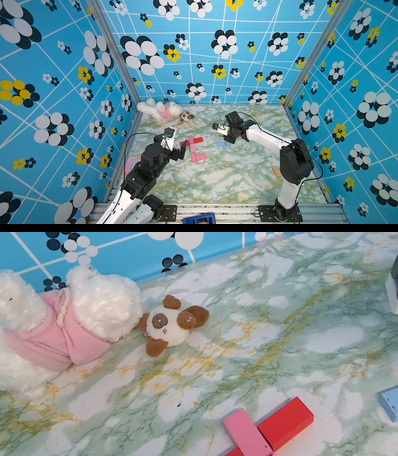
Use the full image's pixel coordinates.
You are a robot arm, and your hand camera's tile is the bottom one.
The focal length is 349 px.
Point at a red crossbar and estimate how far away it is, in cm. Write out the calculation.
Pixel: (285, 422)
Edges: (265, 438), (307, 407)
Apparent span = sqrt((307 - 265)^2 + (438 - 407)^2) = 52 px
True span: about 6.0 cm
Depth = focal length * true span / apparent span = 349 * 6.0 / 52 = 40.3 cm
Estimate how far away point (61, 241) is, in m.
0.585
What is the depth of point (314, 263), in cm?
62.1
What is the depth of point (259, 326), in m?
0.532
